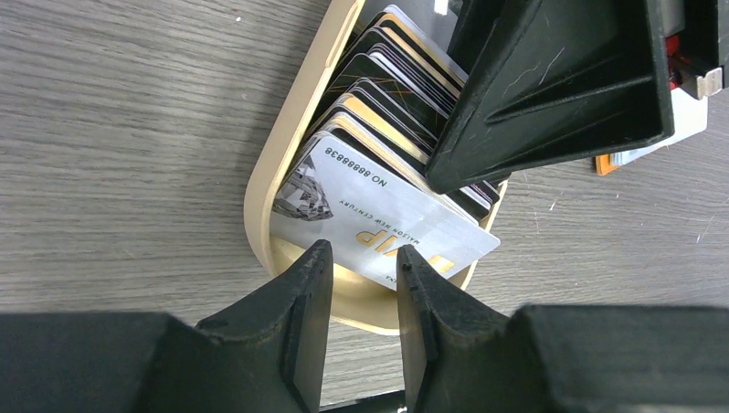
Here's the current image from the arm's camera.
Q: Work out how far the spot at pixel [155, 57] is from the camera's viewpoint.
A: It's about 14.7 cm away.
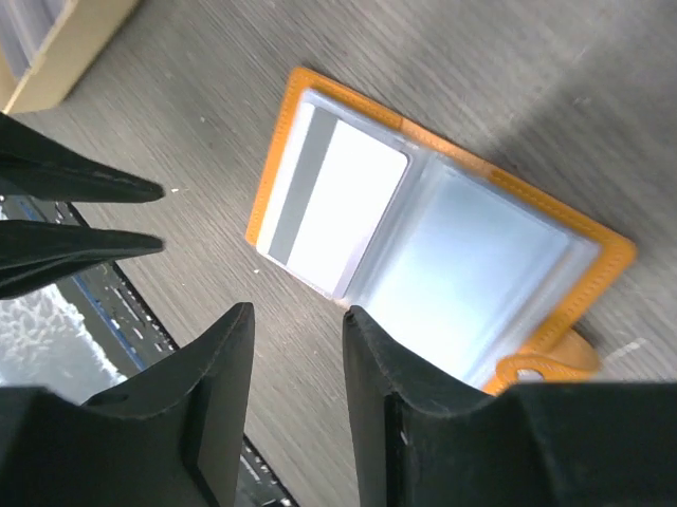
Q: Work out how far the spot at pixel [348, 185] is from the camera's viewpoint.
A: It's about 21.0 cm away.
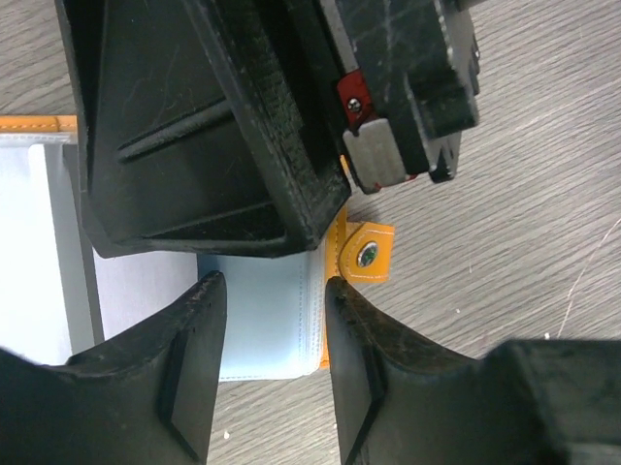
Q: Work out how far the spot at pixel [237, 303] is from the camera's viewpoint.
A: It's about 16.0 cm away.
